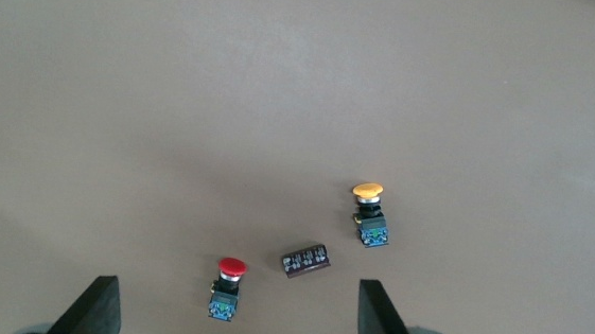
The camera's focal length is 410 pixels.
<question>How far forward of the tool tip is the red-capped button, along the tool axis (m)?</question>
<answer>It's 0.378 m.</answer>
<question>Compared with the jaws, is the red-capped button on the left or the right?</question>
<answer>Looks like left.</answer>
